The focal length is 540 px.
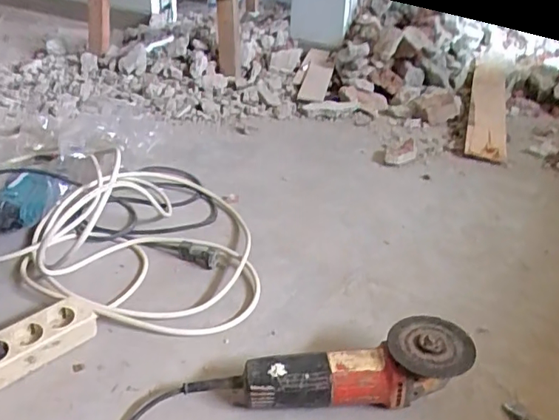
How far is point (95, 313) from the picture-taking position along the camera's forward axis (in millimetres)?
759

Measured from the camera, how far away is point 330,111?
151.7cm

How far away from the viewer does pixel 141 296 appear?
82.0 centimetres

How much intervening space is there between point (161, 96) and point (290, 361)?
1051 mm

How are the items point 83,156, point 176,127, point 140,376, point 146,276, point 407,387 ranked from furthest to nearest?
point 176,127 > point 83,156 > point 146,276 > point 140,376 > point 407,387

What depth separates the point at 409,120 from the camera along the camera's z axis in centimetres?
152.3

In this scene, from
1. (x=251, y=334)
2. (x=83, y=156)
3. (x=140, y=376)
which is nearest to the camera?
(x=140, y=376)

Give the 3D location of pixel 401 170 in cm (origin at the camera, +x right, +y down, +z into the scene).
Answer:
(28.2, -9.2, 125.5)

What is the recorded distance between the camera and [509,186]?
47.37 inches

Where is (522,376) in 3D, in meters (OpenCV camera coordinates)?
(0.323, 0.221, 0.718)

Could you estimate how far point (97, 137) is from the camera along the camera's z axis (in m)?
1.02

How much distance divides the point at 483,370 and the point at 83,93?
4.173ft

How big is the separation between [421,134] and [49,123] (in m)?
0.93

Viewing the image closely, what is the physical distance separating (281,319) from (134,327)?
0.692ft

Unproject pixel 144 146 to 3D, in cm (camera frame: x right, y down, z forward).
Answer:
(-27.6, -12.9, 110.6)

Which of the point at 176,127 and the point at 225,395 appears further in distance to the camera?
the point at 176,127

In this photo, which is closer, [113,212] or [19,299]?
[19,299]

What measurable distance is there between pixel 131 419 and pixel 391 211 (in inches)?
25.36

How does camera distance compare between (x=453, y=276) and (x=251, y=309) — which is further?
(x=453, y=276)

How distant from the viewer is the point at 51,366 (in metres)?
0.70

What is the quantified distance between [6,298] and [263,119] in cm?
86.9

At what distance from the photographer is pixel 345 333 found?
778 mm

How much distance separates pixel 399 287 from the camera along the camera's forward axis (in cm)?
86.7
